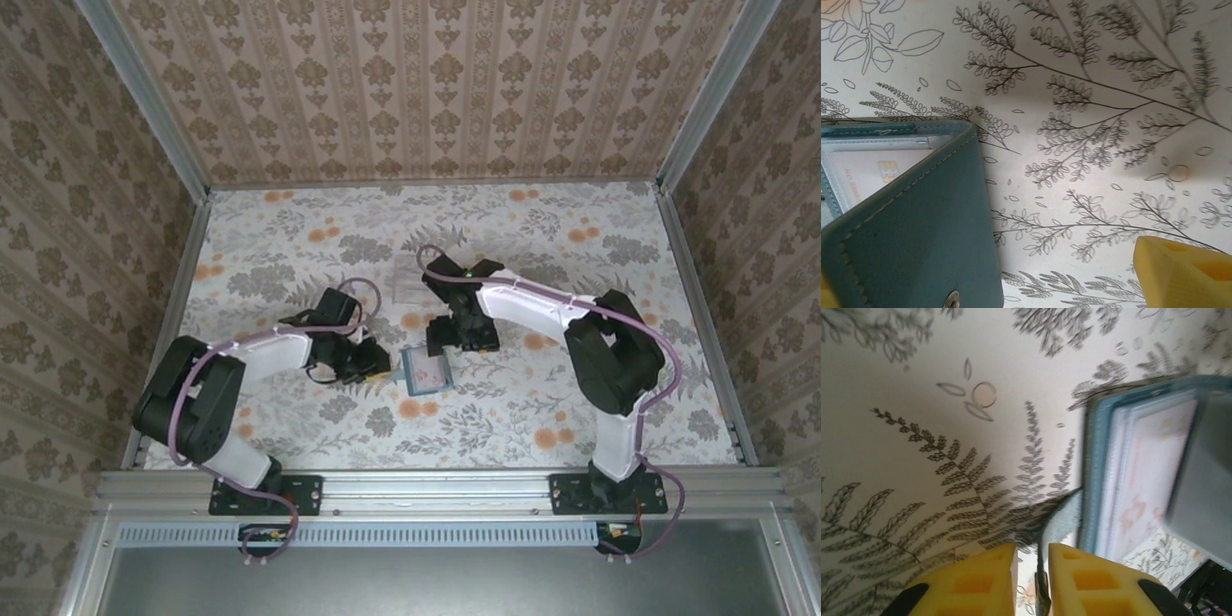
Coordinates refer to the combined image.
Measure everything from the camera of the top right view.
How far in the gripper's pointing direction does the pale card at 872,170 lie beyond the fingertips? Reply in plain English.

The approach-axis offset between the TCP and the pale card at 872,170 is 3.5 centimetres.

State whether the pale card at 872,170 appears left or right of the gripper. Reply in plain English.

Relative to the end effector, the pale card at 872,170 falls on the left.

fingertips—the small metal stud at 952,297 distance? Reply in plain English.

Measured from the fingertips, the small metal stud at 952,297 is 3.5 centimetres away.

